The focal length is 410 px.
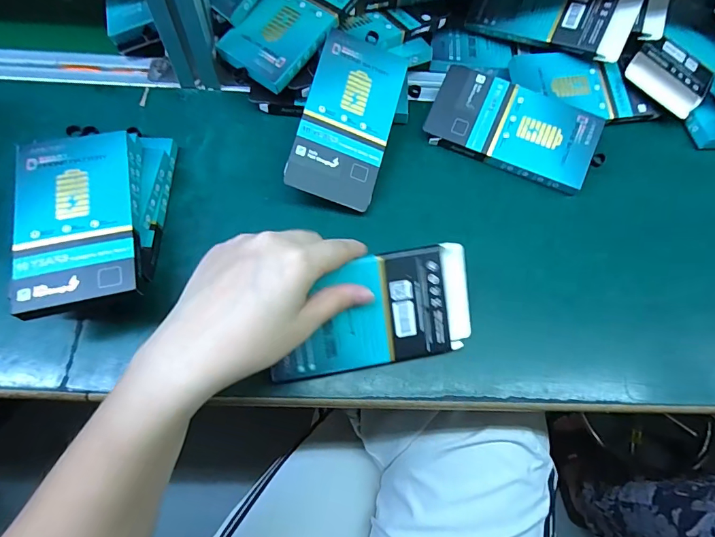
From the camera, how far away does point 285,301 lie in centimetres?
23.2

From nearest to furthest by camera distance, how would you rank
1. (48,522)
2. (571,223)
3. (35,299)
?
(48,522), (35,299), (571,223)

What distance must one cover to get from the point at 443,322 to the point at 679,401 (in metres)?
0.190

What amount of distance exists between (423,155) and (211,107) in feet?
0.707

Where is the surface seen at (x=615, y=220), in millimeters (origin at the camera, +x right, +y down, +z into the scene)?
(234, -43, 375)

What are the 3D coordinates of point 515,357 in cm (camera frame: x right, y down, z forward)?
(12.3, 7.0, 32.0)

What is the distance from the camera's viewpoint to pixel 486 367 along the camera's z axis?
12.35 inches

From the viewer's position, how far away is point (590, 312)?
34.3 centimetres

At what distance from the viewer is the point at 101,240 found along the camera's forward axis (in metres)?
0.278

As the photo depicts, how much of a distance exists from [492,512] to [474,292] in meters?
0.204

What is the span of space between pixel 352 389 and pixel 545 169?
0.265m

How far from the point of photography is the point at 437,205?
1.227 ft

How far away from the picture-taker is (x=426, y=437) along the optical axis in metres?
0.394

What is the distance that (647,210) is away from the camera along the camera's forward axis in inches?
15.06

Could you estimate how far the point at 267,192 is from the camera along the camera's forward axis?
1.212 ft

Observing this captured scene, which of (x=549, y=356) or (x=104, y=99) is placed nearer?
(x=549, y=356)

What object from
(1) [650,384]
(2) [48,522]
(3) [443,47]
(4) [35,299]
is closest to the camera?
(2) [48,522]

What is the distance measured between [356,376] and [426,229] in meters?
0.145

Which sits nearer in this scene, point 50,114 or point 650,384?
point 650,384

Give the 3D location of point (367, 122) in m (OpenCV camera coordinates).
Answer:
(0.009, -0.130, 0.364)

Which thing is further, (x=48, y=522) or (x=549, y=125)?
(x=549, y=125)

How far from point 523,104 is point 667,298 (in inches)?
8.37

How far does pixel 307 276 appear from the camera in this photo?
0.238 m
